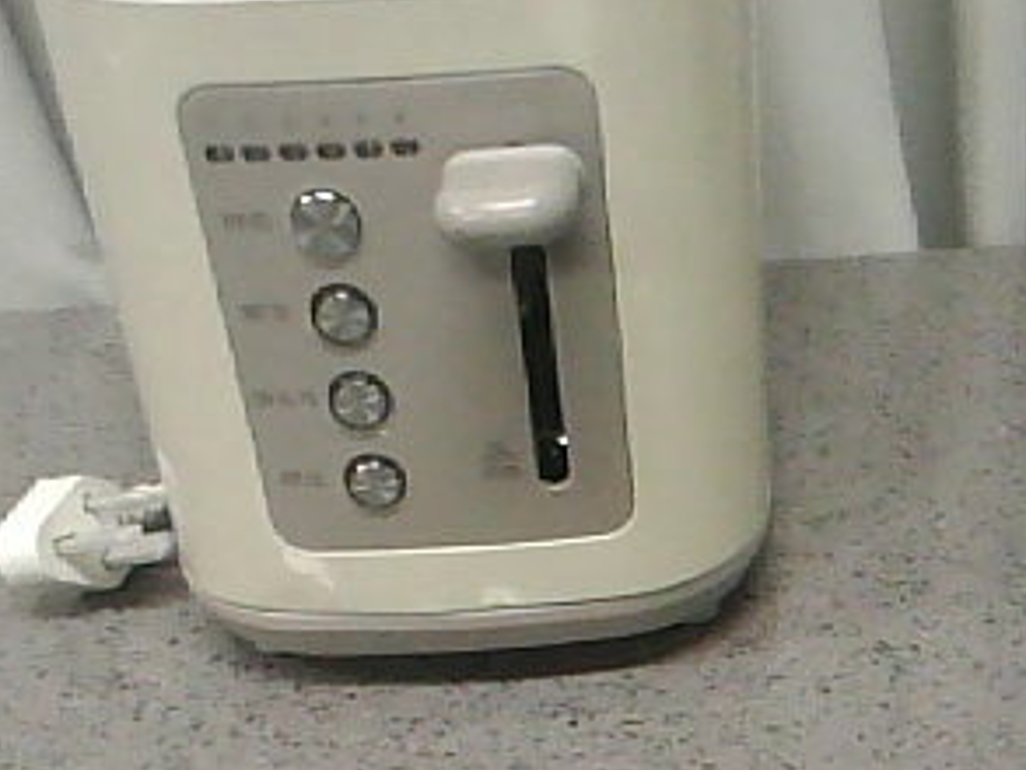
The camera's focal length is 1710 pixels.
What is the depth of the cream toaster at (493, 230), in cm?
36.6
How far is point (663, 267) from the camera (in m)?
0.369
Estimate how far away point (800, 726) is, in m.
0.409
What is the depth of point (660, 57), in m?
0.344
